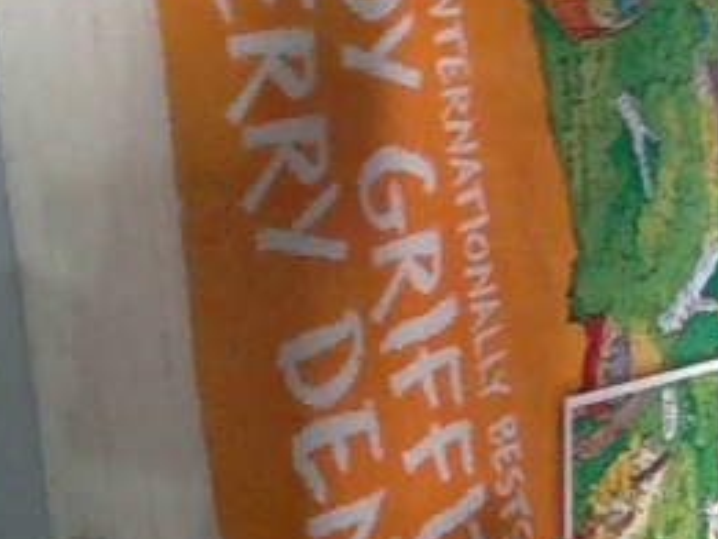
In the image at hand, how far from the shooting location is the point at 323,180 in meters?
0.101

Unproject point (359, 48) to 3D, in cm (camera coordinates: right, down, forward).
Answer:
(0.0, -2.1, 10.3)

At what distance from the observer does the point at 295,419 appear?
0.329 ft

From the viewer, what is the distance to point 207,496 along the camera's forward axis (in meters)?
0.097

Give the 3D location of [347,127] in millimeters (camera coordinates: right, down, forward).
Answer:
(-1, -14, 103)

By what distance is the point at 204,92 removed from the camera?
0.096m

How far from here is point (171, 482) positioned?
3.83 inches

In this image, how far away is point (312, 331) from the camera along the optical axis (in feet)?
0.331

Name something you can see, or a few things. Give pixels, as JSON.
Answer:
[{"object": "orange paperback", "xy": [537, 116]}]

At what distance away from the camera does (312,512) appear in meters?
0.101

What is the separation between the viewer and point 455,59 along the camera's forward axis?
112 millimetres
